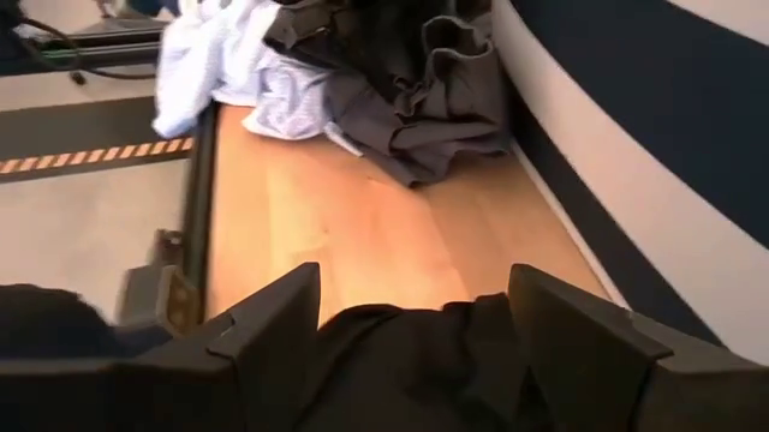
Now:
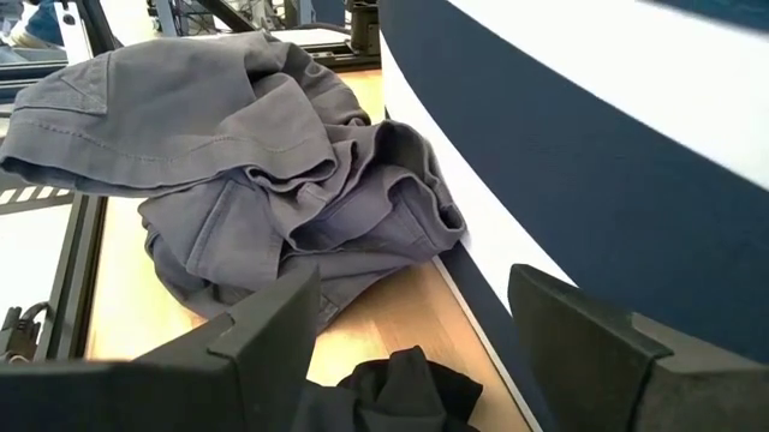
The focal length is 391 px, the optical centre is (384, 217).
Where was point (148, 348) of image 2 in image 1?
[260, 275]
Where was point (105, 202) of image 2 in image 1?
[215, 151]
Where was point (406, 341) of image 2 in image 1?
[488, 289]
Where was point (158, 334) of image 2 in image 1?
[267, 264]
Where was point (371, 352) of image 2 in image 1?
[456, 296]
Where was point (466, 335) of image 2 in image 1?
hidden
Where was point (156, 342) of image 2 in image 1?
[266, 271]
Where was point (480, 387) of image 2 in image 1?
hidden
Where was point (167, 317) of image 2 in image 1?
[274, 251]
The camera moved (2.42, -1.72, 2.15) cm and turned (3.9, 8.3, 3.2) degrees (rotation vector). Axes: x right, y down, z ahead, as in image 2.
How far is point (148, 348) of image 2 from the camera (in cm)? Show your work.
Same point in image 1: (260, 275)
Lens distortion: small
With the camera's turn undone = (260, 275) rotated by (-3.9, -8.3, -3.2) degrees = (197, 316)
Parallax in x = 197 - 148 = 49 px
Pixels from centre = 197 - 384 = -187 px
Depth = (focal length * move right - pixels from centre * move ahead) / parallax = (391 * 2.42 - (-187) * 2.15) / 49 = (946.22 - (-402.05)) / 49 = 1348.27 / 49 = 27.5 cm
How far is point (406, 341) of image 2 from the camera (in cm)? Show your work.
Same point in image 1: (488, 289)
Lens distortion: small
With the camera's turn undone = (488, 289) rotated by (-3.9, -8.3, -3.2) degrees = (435, 310)
Parallax in y = 310 - 341 = -31 px
Pixels from centre = 310 - 217 = 93 px
Depth = (focal length * move down - pixels from centre * move ahead) / parallax = (391 * (-1.72) - 93 * 2.15) / (-31) = (-672.52 - 199.95) / (-31) = -872.47 / (-31) = 28.1 cm
